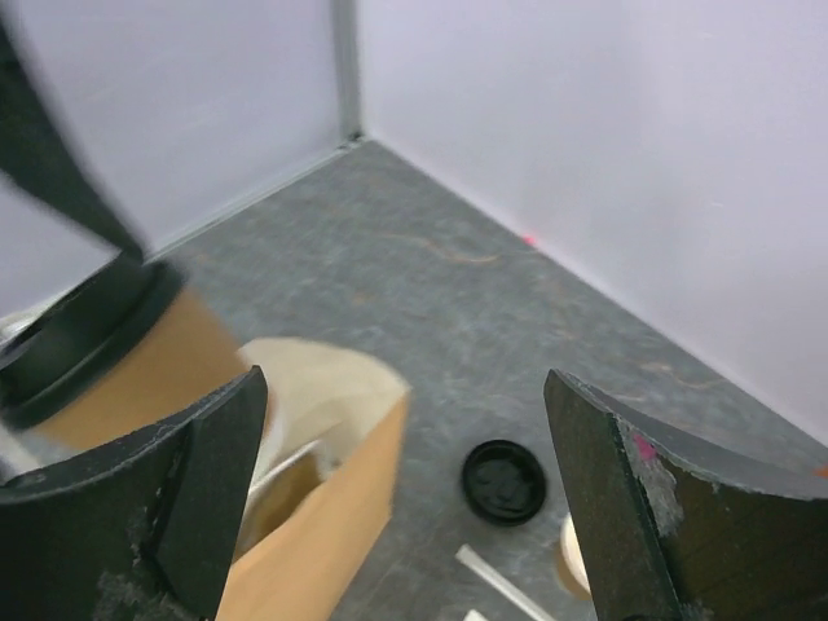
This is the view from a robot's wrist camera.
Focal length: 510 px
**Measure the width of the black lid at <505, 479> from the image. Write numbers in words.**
Nine centimetres.

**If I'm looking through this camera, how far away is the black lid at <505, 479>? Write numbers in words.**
Fifty-five centimetres.

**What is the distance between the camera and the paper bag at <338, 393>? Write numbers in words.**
Thirty-three centimetres.

